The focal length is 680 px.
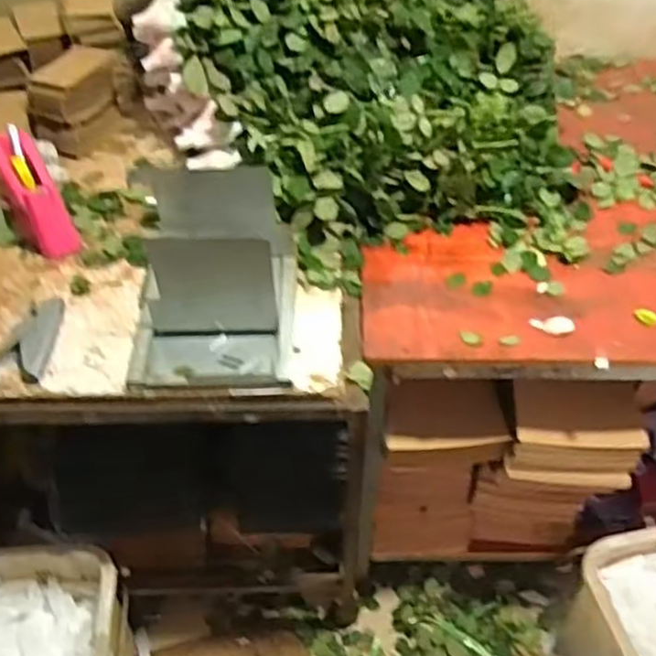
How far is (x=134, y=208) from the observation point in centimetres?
122.9

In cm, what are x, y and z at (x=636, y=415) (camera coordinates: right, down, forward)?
(51.8, 15.1, 110.5)

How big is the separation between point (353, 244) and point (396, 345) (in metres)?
0.23

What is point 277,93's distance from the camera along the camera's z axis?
123.8 centimetres

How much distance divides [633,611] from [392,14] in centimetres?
118.7

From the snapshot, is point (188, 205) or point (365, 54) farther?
point (365, 54)

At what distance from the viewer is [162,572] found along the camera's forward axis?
135.7 centimetres

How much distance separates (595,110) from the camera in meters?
1.50

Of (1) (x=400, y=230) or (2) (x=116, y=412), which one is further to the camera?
(1) (x=400, y=230)

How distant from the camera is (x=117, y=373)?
957 millimetres

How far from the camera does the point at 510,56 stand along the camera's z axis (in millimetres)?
1325

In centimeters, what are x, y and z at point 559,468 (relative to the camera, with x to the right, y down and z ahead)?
(39.8, 24.4, 111.7)

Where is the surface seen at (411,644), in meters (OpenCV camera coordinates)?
(0.189, 0.714, 1.409)

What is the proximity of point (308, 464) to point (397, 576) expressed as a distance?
406 mm

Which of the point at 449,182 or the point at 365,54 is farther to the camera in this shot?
the point at 365,54

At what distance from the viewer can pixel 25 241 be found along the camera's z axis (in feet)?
3.72

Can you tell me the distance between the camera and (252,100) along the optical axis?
1.23 m

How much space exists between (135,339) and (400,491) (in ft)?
1.88

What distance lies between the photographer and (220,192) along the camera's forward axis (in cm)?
106.2

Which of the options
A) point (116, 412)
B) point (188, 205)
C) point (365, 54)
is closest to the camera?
point (116, 412)

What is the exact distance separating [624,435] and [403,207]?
20.91 inches

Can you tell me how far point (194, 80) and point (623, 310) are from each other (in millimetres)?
804

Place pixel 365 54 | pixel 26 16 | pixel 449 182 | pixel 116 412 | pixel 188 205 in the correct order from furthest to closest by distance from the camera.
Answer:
pixel 26 16
pixel 365 54
pixel 449 182
pixel 188 205
pixel 116 412
